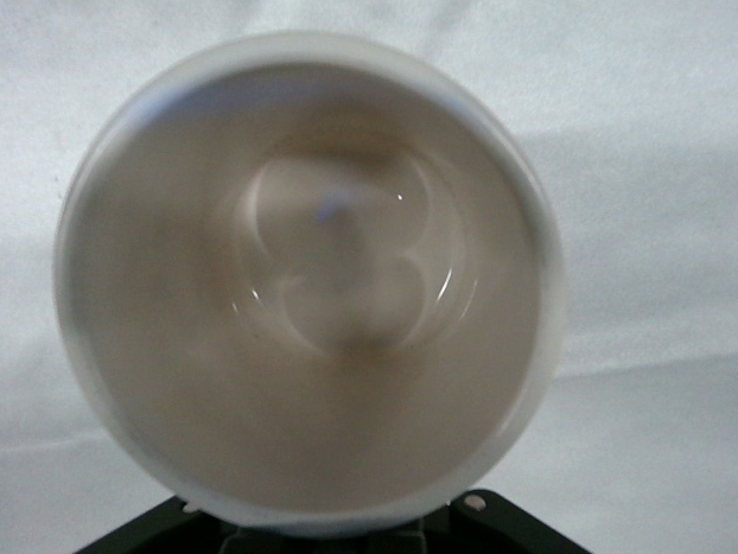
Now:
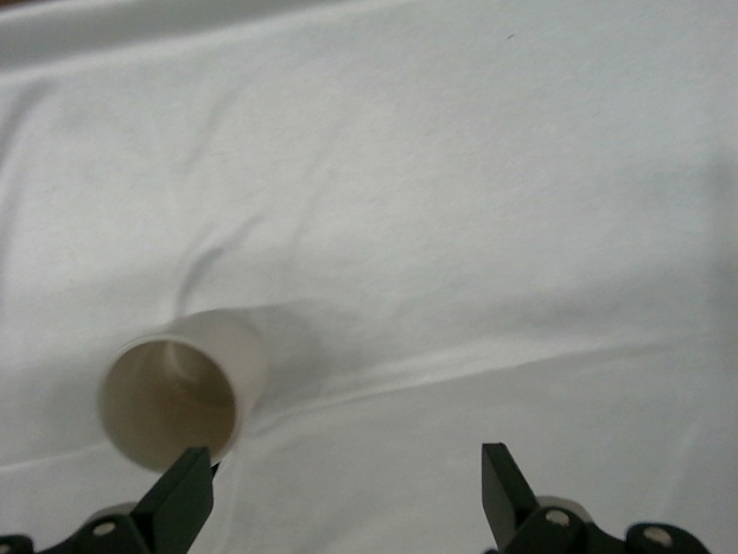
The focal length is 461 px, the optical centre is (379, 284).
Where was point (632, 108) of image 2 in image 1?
out of view
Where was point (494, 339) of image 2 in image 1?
[710, 317]
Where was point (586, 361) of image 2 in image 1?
out of view
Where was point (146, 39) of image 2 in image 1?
out of view
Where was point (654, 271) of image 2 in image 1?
out of view
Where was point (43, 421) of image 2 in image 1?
[6, 402]
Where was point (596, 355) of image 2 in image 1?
out of view
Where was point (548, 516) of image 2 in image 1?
on the gripper
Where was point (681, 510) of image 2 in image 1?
out of view
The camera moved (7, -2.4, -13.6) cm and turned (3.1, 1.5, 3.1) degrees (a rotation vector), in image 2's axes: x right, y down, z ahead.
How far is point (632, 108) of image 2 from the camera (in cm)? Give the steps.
Same point in image 1: out of view, so can't triangulate
Depth by eye ≈ 33.8 cm
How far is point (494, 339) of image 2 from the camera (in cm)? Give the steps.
Same point in image 1: (710, 317)
Lens distortion: small
Corrected for the turn = (710, 317) rotated by (-3.1, -1.5, -3.1) degrees = (695, 324)
Parallax in x = 695 - 494 = 201 px
Pixels from centre = 695 - 379 = 316 px
Depth = (focal length · move right - pixels from centre · move ahead) / parallax = (461 · 7 - 316 · (-13.6)) / 201 = (3227 - (-4297.6)) / 201 = 7524.6 / 201 = 37.4 cm
